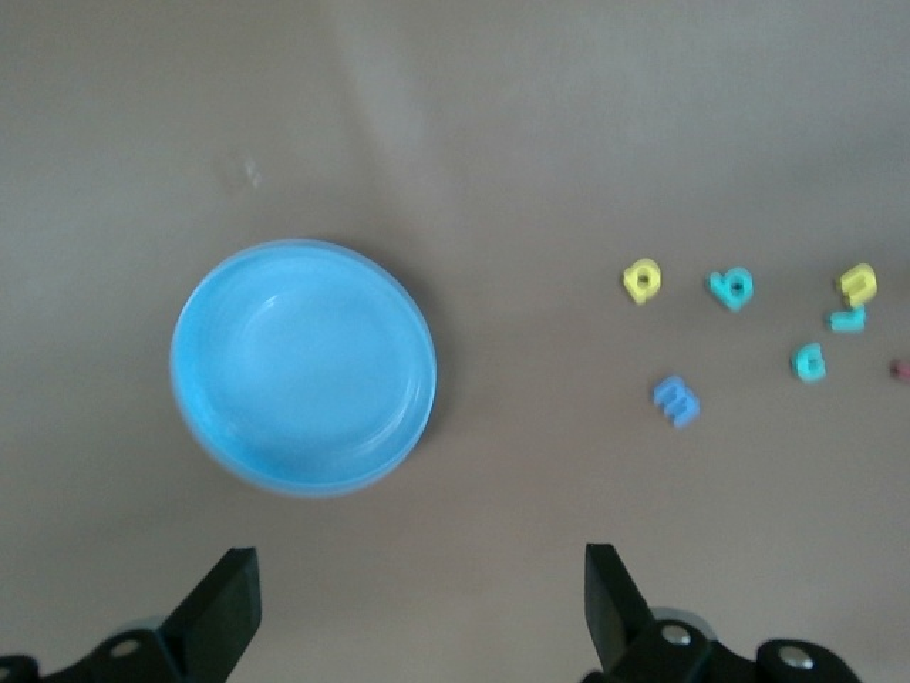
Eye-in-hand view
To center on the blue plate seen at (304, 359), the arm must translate left.
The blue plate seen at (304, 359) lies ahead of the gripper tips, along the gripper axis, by 26.8cm.
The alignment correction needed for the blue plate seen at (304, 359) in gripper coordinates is 11.0cm left and 3.0cm up.
